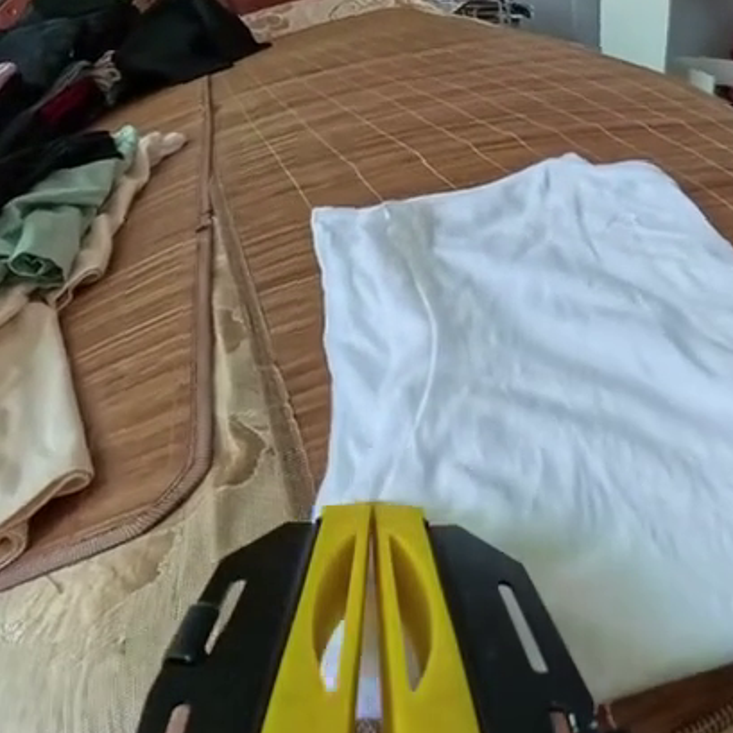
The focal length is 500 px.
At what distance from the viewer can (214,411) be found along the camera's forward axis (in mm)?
332

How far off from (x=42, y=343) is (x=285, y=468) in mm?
336

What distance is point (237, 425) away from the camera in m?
0.318

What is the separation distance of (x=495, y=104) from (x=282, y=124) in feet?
1.068

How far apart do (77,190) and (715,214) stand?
0.740m

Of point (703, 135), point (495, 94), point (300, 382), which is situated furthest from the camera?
point (495, 94)

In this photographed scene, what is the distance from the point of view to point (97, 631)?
0.195 m

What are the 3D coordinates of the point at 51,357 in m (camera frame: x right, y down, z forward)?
(-0.292, -0.025, 0.431)

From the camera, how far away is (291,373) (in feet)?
1.147

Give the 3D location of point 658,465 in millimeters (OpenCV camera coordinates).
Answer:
(133, 37, 208)

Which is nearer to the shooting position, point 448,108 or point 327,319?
point 327,319

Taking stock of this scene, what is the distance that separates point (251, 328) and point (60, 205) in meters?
0.407

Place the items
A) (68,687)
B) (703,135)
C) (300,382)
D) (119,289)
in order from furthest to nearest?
(703,135) → (119,289) → (300,382) → (68,687)

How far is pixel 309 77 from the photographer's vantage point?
1051mm

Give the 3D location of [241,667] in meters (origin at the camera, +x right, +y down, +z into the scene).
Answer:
(-0.021, 0.047, 0.069)

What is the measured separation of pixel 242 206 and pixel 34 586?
17.91 inches

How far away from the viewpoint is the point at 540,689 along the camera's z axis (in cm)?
6.6

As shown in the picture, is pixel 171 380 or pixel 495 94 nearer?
pixel 171 380

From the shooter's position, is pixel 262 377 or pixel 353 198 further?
pixel 353 198

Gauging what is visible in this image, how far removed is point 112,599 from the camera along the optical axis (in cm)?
21.3

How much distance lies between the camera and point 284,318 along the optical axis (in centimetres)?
40.0

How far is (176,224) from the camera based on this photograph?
23.10 inches

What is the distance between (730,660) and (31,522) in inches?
15.85
